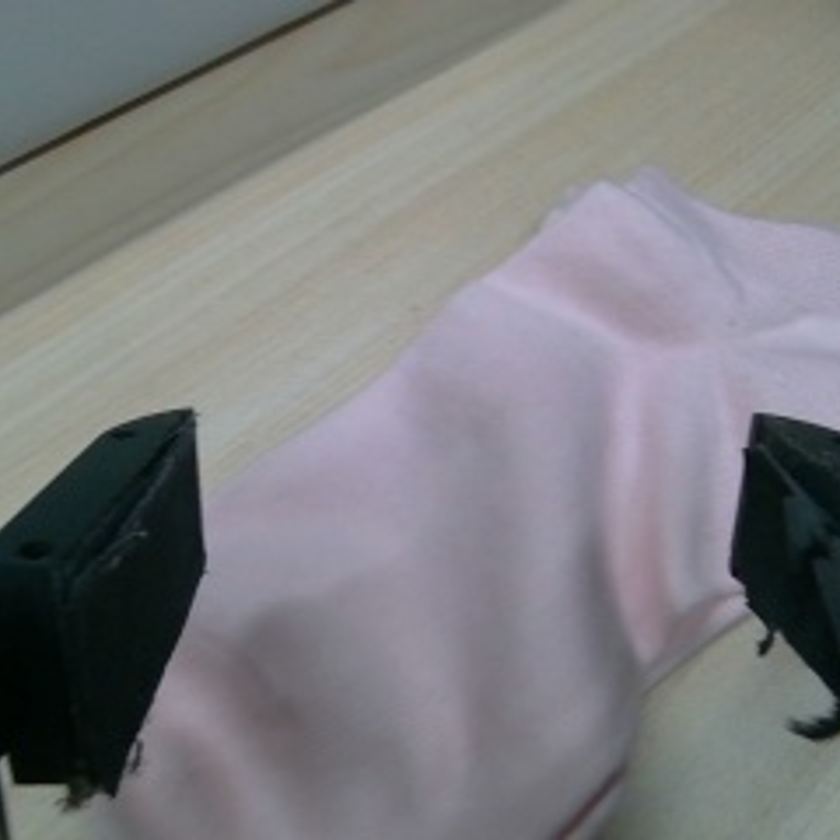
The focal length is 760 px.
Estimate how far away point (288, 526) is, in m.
0.142
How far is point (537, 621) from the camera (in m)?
0.133
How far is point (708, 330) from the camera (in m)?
0.165
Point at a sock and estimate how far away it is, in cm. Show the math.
Pixel: (568, 526)
Opposite edges: (391, 372), (635, 723)
Apparent span = sqrt((635 - 391)**2 + (723 - 372)**2) = 427 px
Actual span ~ 8.0 cm
Distance = focal length * actual span / apparent span = 760 * 8.0 / 427 = 14.2 cm
